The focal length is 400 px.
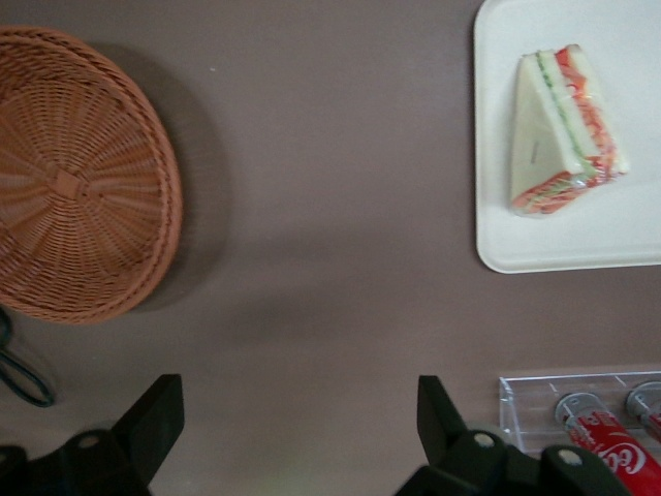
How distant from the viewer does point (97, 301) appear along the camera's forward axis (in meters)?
0.438

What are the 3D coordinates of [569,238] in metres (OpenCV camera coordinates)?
(0.239, -0.015, 0.403)

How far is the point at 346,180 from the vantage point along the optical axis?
1.361 feet

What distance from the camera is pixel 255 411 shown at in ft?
1.647

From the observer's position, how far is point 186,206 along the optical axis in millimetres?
440

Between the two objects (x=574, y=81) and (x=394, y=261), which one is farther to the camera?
(x=394, y=261)

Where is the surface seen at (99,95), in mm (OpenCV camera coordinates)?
(-239, -161, 407)

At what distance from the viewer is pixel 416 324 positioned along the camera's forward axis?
1.468 ft

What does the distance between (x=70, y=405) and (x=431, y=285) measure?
49.8cm

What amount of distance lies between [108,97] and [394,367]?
0.421 meters

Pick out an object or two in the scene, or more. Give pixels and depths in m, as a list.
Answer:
- bottles [608,439]: 0.376 m
- tray [496,222]: 0.406 m
- sandwich [561,132]: 0.308 m
- basket [77,186]: 0.435 m

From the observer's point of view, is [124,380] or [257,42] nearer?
[257,42]

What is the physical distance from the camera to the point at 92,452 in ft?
0.331

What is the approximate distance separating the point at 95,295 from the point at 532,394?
50.5 centimetres

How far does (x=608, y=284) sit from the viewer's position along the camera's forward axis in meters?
0.412

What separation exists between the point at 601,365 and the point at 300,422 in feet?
1.155

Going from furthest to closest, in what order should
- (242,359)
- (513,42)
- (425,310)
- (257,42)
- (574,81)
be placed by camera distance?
(242,359), (425,310), (257,42), (513,42), (574,81)

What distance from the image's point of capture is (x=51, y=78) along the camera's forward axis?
1.330 feet
